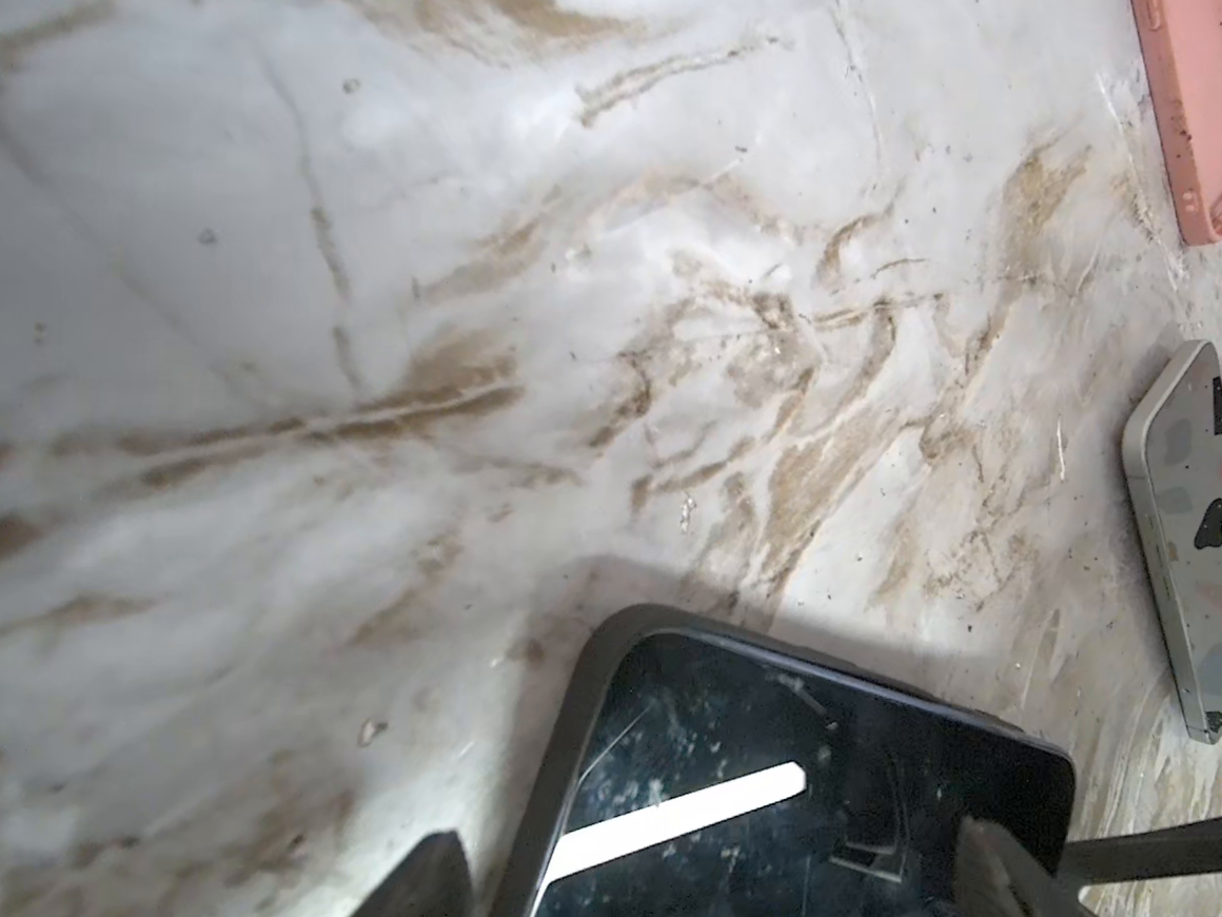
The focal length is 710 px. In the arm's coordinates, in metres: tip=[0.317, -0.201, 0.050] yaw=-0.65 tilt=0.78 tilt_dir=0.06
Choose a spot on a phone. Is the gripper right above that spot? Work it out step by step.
Phone: pixel (1184, 484)
Going straight down, the gripper lands at: (599, 800)
Gap right in the picture ≈ 0.236 m
Gap up in the picture ≈ 0.048 m
Picture right, in the arm's axes = (cos(yaw), sin(yaw)) = (cos(-0.65), sin(-0.65)) = (0.796, -0.605)
Picture up, in the arm's axes = (-sin(yaw), cos(yaw)) = (0.605, 0.796)
Move = gap right * picture right + gap up * picture up = 0.236 * (0.796, -0.605) + 0.048 * (0.605, 0.796) = (0.217, -0.105) m
New position = tip + move = (0.317, -0.201) + (0.217, -0.105) = (0.534, -0.306) m
Distance to move = sqrt(0.217^2 + (-0.105)^2) = 0.241 m
Lined up (within 0.02 m)? 0.241 >= 0.02, so no
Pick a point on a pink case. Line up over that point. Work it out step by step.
Pink case: pixel (1211, 137)
Going straight down, the gripper lands at: (599, 800)
Gap right in the picture ≈ 0.263 m
Gap up in the picture ≈ 0.174 m
Picture right, in the arm's axes = (cos(yaw), sin(yaw)) = (cos(-0.65), sin(-0.65)) = (0.796, -0.605)
Picture up, in the arm's axes = (-sin(yaw), cos(yaw)) = (0.605, 0.796)
Move = gap right * picture right + gap up * picture up = 0.263 * (0.796, -0.605) + 0.174 * (0.605, 0.796) = (0.315, -0.021) m
New position = tip + move = (0.317, -0.201) + (0.315, -0.021) = (0.632, -0.222) m
Distance to move = sqrt(0.315^2 + (-0.021)^2) = 0.316 m
Lined up already (within 0.02 m)? 0.316 >= 0.02, so no
